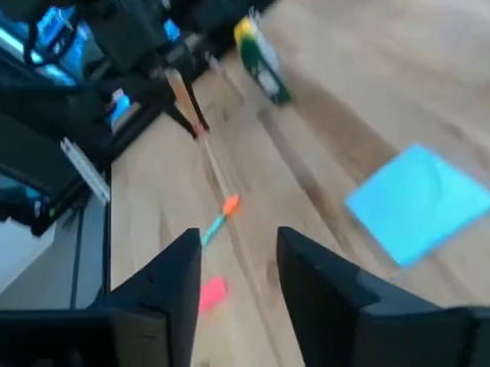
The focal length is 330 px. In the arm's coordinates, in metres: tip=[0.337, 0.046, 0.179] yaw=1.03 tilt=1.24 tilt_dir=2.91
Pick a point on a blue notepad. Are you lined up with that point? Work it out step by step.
Blue notepad: pixel (423, 204)
Where the gripper would land if lowered straight down: (419, 363)
Gap right in the image ~ 0.046 m
Gap up in the image ~ 0.100 m
Image right, in the arm's axes = (cos(yaw), sin(yaw)) = (cos(1.03), sin(1.03)) = (0.515, 0.857)
Image up, in the arm's axes = (-sin(yaw), cos(yaw)) = (-0.857, 0.515)
Move = gap right * image right + gap up * image up = 0.046 * (0.515, 0.857) + 0.100 * (-0.857, 0.515) = (-0.062, 0.091) m
Goal = tip + move = (0.337, 0.046) + (-0.062, 0.091) = (0.275, 0.137) m
Length of the move = sqrt((-0.062)**2 + 0.091**2) = 0.110 m
Lined up (within 0.02 m)? 0.110 >= 0.02, so no
